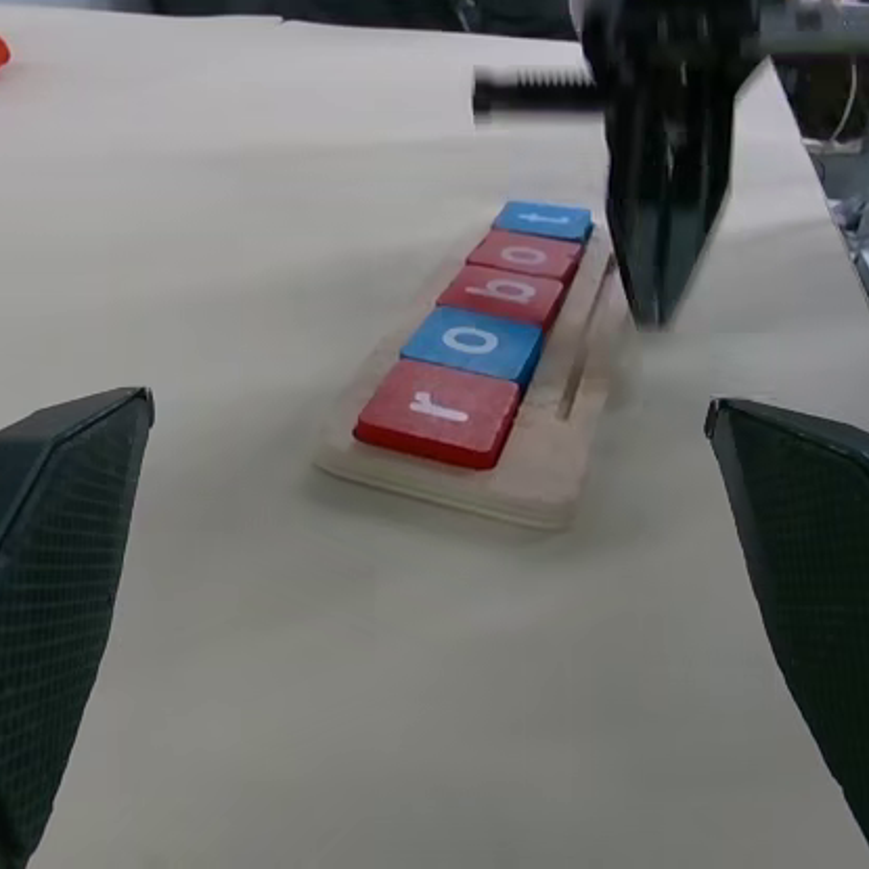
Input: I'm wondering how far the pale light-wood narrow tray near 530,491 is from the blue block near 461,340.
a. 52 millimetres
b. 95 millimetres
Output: a.
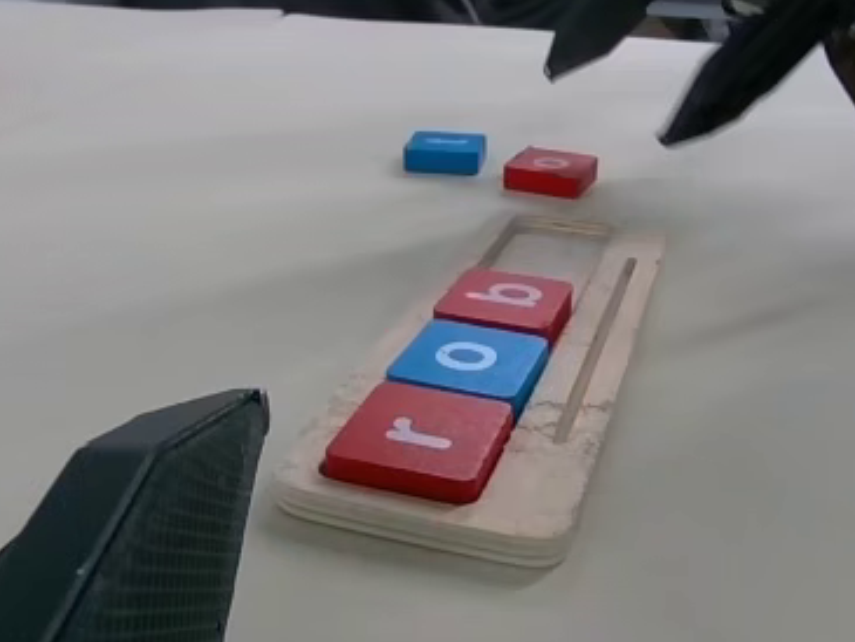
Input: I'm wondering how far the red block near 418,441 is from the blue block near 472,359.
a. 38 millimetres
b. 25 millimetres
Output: a.
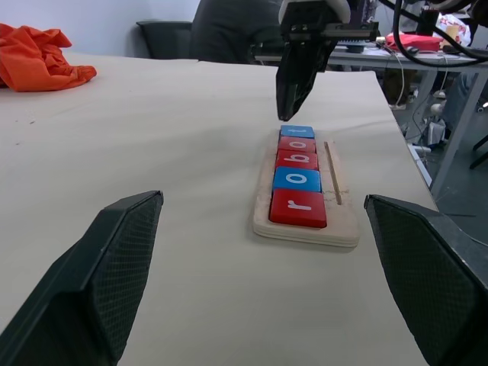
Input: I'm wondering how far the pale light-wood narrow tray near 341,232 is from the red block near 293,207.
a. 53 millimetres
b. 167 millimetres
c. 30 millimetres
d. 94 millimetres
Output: c.
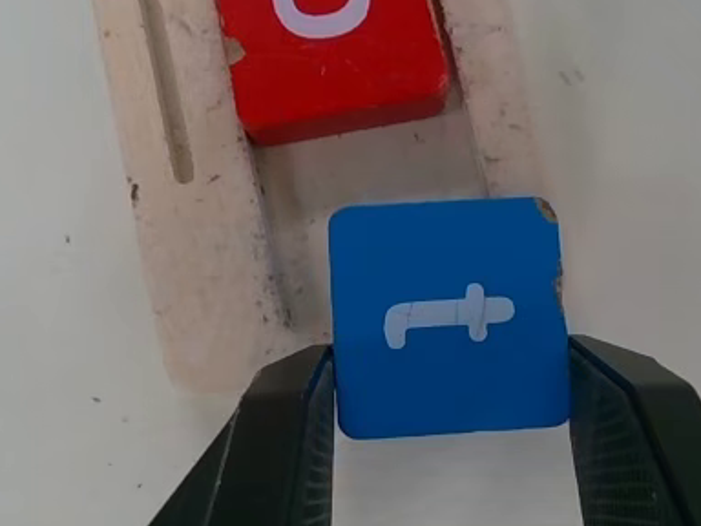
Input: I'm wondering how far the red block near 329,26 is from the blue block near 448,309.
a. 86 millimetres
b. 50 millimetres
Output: b.
